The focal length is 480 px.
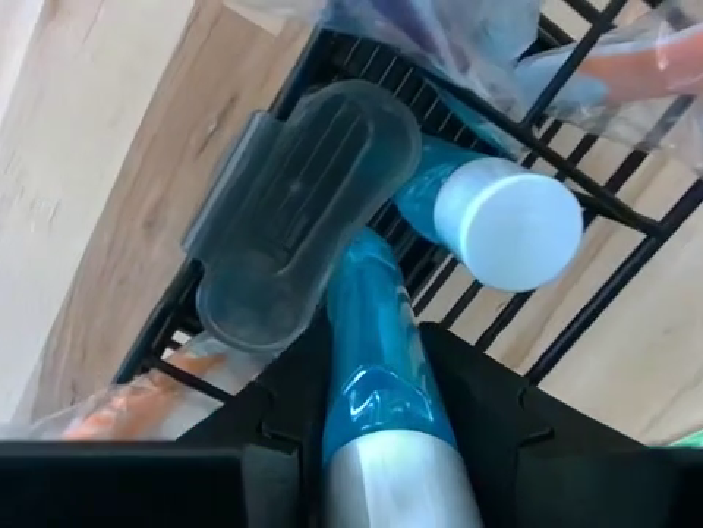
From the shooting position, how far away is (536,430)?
0.06m

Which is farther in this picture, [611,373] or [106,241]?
[611,373]

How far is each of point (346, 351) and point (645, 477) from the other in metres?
0.05

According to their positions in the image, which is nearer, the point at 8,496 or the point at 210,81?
the point at 8,496

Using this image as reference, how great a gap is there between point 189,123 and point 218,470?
0.16 metres

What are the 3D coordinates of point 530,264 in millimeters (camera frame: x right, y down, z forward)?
(33, 0, 89)

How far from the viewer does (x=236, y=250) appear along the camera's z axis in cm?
9.3

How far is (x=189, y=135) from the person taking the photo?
174 mm

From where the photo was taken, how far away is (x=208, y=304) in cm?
9.5

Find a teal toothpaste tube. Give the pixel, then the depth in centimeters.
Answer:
[369, 352], 8.3 centimeters

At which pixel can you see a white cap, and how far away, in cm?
[508, 222], 8.6 cm

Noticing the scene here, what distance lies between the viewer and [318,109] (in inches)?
3.36

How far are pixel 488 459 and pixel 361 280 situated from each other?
0.05 meters

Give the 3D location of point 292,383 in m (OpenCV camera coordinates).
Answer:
(-0.009, 0.019, 0.074)

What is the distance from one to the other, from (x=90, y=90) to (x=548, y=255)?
163 millimetres

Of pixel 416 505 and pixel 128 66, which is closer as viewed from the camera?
pixel 416 505

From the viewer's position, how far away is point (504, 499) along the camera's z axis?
64mm

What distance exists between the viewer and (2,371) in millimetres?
196

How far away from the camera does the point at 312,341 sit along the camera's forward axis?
3.63 inches
